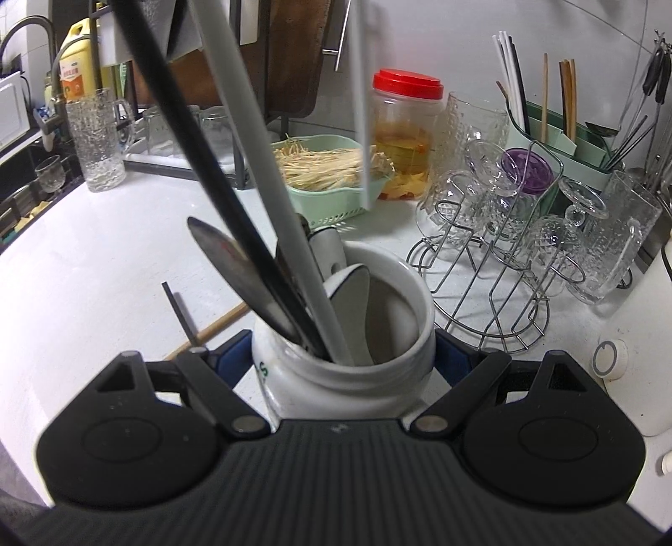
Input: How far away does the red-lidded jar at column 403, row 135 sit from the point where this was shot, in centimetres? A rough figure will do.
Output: 36
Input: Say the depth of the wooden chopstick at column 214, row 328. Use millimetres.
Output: 240
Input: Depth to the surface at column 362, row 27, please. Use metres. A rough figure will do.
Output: 0.35
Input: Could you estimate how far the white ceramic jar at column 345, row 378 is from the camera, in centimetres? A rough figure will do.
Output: 8
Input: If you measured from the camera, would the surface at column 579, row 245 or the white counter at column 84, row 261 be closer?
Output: surface at column 579, row 245
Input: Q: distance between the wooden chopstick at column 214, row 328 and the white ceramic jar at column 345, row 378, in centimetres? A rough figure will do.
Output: 19
